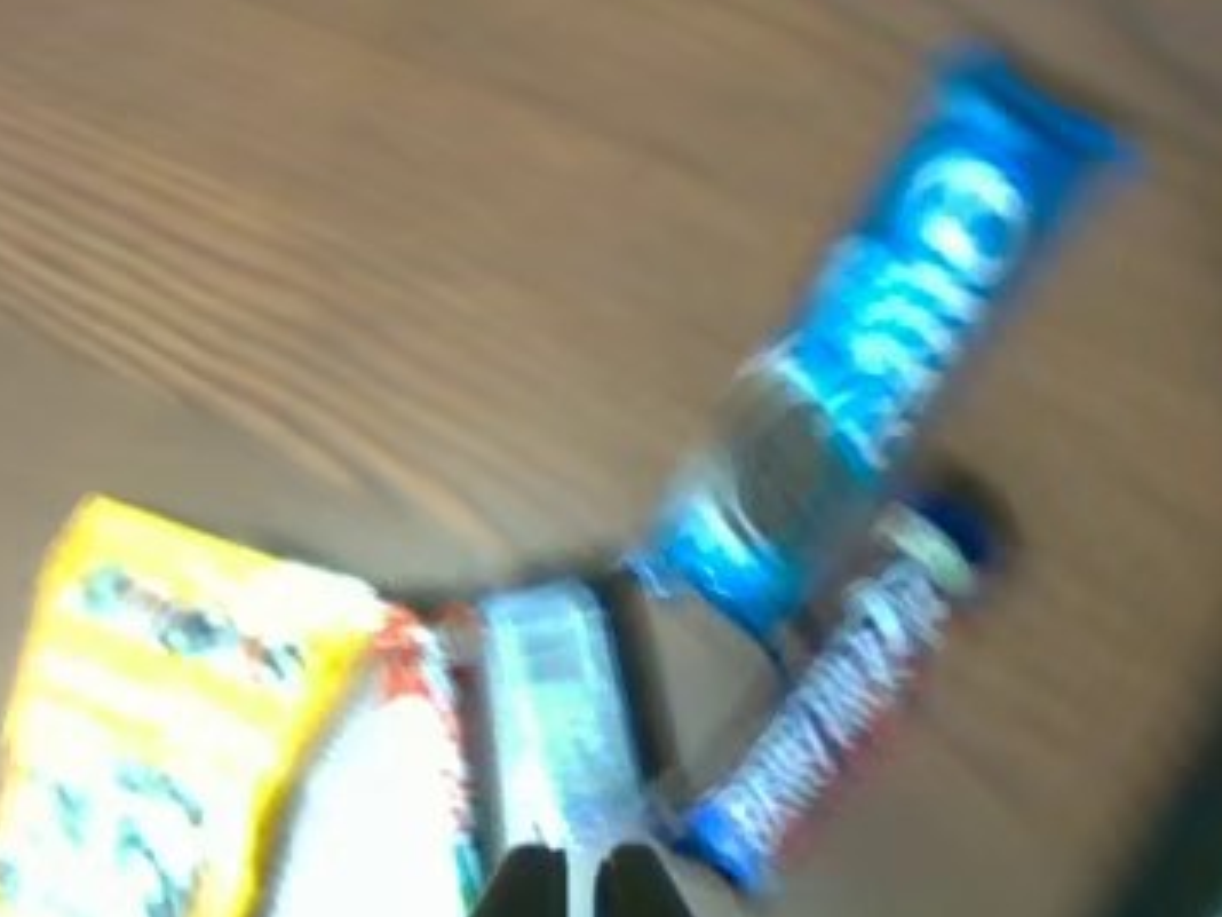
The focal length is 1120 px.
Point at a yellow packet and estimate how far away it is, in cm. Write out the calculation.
Location: (197, 643)
Edge pixels: (8, 713), (275, 813)
Size in pixels = √((275 - 8)² + (813 - 713)²) = 285 px
Real size ≈ 10.4 cm
Distance from the camera = focal length × real size / size in pixels = 1120 × 10.4 / 285 = 40.9 cm
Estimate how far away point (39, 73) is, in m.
0.420
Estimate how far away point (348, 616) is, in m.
0.386
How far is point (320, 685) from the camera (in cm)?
37.9
